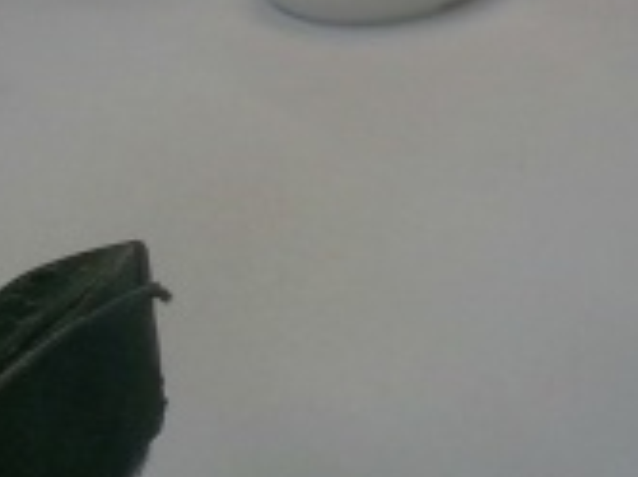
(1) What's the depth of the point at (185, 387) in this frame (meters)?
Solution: 0.219 m
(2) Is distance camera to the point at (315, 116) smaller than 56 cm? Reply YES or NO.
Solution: YES
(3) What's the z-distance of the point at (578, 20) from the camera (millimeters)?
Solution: 343 mm
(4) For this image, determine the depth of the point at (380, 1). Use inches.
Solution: 14.1 in
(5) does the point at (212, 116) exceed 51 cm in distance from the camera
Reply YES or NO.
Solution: NO
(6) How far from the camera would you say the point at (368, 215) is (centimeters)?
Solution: 26.2 cm
